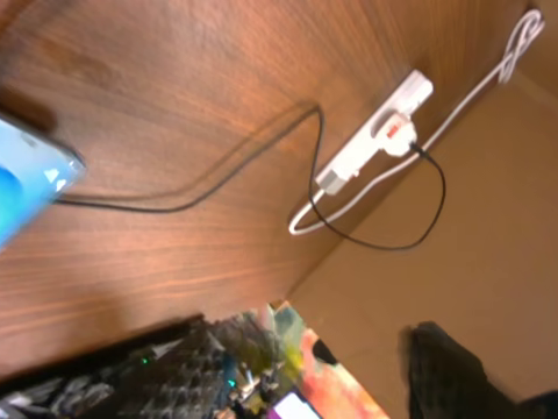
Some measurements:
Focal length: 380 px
tool-frame move to the phone at x=11, y=169 - Left 166 mm; up 3 mm; forward 120 mm
